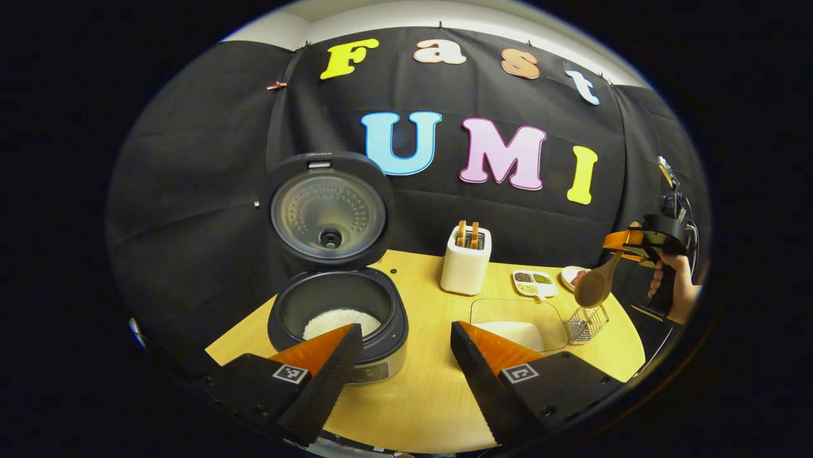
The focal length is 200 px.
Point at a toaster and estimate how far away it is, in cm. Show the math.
Position in the image: (465, 266)
Opposite edges: (445, 254), (488, 262)
Apparent span = sqrt((488 - 445)^2 + (262 - 254)^2) = 44 px
Real span ≈ 11.8 cm
Depth = focal length * real span / apparent span = 200 * 11.8 / 44 = 53.6 cm
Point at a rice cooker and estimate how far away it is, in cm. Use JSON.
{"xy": [336, 318], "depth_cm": 37.4}
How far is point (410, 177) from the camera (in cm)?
76.9
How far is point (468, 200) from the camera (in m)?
0.762
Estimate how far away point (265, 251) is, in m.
0.830
